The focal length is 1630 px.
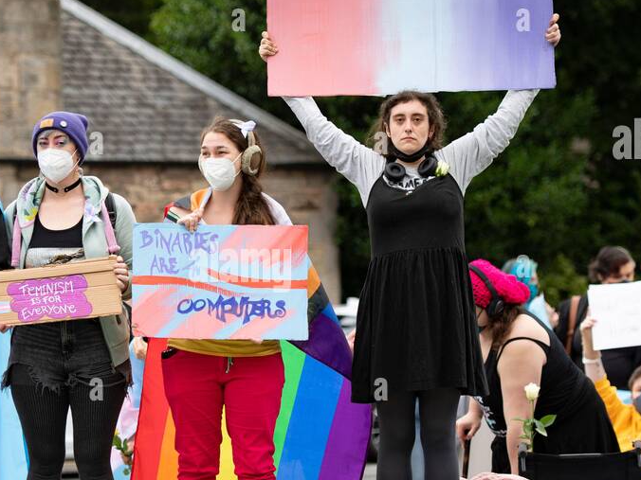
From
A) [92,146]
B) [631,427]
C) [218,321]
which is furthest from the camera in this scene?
[92,146]

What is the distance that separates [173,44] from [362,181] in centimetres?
1850

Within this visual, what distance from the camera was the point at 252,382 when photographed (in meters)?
6.43

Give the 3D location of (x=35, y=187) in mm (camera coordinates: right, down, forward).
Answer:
(-1156, -213, 6588)

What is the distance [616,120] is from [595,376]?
54.9 ft

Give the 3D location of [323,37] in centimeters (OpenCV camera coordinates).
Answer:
(1, -83, 676)

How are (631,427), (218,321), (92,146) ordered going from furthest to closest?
1. (92,146)
2. (631,427)
3. (218,321)

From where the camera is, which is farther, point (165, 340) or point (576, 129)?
point (576, 129)

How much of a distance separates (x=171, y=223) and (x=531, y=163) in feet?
54.5

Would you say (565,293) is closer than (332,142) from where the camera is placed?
No

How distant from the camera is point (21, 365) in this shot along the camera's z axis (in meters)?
6.36

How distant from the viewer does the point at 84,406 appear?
6.35m

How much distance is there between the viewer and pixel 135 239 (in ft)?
21.2

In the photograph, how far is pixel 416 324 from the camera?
250 inches

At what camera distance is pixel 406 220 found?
21.1ft

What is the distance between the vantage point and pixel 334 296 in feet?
76.9

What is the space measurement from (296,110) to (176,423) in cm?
140

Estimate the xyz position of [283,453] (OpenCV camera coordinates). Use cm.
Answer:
(-17, 96, 728)

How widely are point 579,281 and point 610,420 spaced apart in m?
14.7

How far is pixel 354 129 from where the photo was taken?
2243 cm

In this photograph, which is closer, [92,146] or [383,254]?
[383,254]

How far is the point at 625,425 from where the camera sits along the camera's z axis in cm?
905

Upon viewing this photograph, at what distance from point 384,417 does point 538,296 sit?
4.43 metres
